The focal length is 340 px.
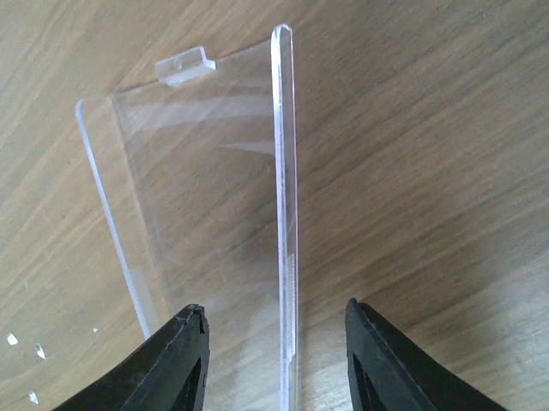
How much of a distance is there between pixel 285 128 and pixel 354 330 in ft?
0.200

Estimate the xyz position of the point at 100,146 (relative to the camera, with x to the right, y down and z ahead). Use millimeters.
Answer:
(-71, -24, 134)

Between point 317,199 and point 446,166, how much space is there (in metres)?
0.036

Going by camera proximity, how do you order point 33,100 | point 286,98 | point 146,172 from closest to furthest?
point 286,98 → point 146,172 → point 33,100

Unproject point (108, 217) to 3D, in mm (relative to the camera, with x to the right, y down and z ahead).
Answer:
(-68, 5, 136)

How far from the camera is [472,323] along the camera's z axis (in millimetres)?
89

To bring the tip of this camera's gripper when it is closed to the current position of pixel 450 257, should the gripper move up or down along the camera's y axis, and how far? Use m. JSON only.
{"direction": "up", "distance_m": 0.019}

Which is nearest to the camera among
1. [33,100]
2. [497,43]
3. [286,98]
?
[497,43]

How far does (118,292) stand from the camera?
13.7cm

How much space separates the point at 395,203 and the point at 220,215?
57mm

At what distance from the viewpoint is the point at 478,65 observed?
0.083m

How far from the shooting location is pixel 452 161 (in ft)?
0.286

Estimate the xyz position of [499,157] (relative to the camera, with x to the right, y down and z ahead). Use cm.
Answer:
(5.6, -1.2, 8.3)

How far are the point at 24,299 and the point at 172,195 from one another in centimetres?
10.7

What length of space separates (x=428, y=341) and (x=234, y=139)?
0.275 ft

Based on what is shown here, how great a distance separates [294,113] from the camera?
102mm

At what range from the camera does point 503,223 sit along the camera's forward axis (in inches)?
3.30

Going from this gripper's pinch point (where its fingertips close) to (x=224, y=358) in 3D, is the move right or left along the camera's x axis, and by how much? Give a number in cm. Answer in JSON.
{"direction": "left", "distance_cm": 1.9}

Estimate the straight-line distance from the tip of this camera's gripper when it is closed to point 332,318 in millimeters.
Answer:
19

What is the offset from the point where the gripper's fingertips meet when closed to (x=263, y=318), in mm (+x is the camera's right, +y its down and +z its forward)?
(-5, 4, 16)

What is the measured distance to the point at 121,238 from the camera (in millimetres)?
134

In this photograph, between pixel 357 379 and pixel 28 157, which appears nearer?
pixel 357 379

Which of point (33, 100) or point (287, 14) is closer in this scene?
point (287, 14)

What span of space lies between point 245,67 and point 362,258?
2.75 inches

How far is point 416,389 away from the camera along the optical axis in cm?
5.2

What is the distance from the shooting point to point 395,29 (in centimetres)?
9.0
